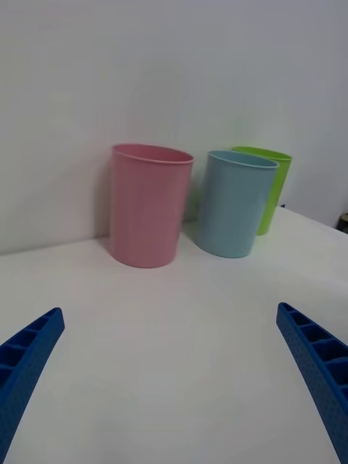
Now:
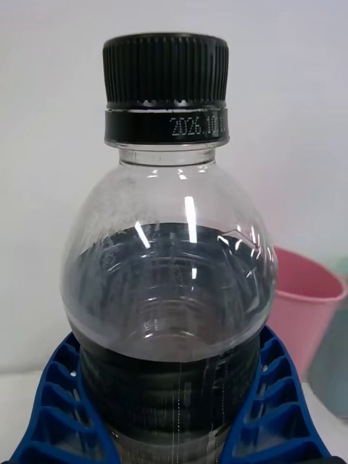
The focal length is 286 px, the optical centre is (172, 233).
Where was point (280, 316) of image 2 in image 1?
[153, 177]
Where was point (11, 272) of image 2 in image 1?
out of view
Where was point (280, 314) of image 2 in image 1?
[152, 176]
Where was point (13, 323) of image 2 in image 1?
out of view
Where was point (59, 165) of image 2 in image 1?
out of view
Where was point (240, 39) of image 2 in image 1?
out of view
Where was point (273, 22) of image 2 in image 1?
out of view
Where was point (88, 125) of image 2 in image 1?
out of view
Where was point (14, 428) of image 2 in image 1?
out of view
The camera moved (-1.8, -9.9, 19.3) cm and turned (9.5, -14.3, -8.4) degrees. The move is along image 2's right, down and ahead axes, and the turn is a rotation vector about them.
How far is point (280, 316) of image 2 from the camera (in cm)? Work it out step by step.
Same point in image 1: (153, 177)
Lens distortion: small
Without the rotation = (153, 177) rotated by (-9.5, 14.3, 8.4) degrees = (230, 228)
Shift in y = 228 - 316 = -88 px
Pixels from centre = 228 - 233 = -5 px
Depth = (focal length * move down - pixels from centre * move ahead) / shift = (286 * (-9.9) - (-5) * 19.3) / (-88) = (-2831.4 - (-96.5)) / (-88) = -2734.9 / (-88) = 31.1 cm
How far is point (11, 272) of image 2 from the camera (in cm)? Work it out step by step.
Same point in image 1: out of view, so can't triangulate
Depth by eye: about 34.8 cm
